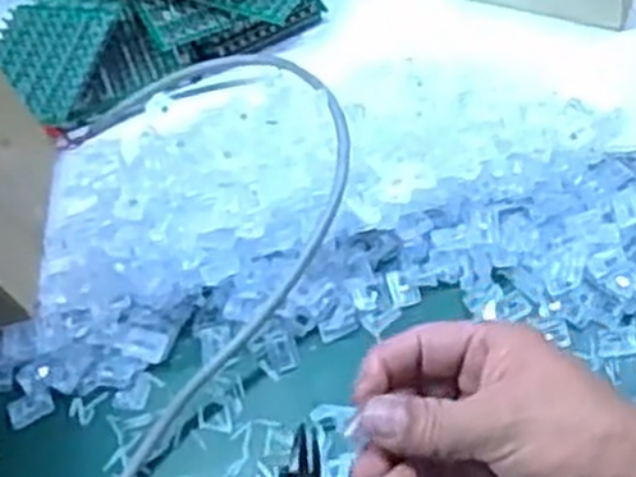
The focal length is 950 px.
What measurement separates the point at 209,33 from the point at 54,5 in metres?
0.109

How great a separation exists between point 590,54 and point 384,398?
0.296 meters

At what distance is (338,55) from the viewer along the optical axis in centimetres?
62.8

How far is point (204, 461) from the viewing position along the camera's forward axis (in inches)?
21.02

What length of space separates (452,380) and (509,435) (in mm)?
60

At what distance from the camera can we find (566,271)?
0.526m

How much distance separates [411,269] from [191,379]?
0.131 metres

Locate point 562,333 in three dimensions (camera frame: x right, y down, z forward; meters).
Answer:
(0.135, 0.052, 0.524)

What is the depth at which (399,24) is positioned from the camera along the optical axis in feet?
2.090

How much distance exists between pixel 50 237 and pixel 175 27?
0.151 metres

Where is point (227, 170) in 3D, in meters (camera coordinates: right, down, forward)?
(-0.049, -0.040, 0.564)

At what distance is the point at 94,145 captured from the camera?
2.107ft

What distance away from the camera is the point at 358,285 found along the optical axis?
55.1cm

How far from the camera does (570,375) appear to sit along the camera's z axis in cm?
40.9

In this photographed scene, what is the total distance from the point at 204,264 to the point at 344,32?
19.2 cm

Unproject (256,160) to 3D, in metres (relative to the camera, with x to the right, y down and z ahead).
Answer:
(-0.033, -0.046, 0.563)

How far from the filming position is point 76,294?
576 mm

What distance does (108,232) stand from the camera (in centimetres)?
57.5
